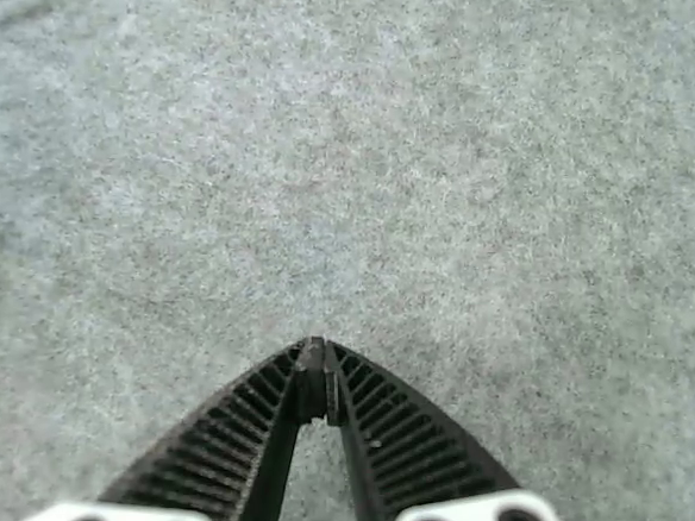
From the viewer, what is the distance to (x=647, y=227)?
18.2 centimetres

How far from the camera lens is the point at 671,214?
184 millimetres

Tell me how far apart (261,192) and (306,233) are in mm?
19

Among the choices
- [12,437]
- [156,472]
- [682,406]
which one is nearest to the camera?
[156,472]

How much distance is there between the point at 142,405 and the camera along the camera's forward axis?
148 mm

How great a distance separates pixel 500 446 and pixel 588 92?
12.5 centimetres

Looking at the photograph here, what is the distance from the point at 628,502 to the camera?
15.7 cm

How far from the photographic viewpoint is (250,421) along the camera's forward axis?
101 millimetres

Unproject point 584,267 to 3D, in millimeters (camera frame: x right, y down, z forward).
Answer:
(76, 2, 175)

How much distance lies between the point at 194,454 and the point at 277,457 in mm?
16

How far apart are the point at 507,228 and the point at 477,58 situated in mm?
63

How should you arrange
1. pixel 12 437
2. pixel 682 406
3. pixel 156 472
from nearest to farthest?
pixel 156 472, pixel 12 437, pixel 682 406

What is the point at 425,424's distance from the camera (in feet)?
0.320

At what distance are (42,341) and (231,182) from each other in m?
0.070

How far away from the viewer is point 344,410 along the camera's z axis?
0.352 feet

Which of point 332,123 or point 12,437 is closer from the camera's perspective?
point 12,437

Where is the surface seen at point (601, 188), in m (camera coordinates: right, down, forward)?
(0.085, -0.024, 0.183)

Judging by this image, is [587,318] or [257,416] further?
[587,318]

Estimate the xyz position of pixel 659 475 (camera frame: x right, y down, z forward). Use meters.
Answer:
(0.092, 0.063, 0.160)

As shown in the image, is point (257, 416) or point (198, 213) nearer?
point (257, 416)

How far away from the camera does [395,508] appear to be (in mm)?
78

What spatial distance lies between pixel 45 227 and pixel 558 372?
0.517ft

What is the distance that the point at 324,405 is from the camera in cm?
12.0
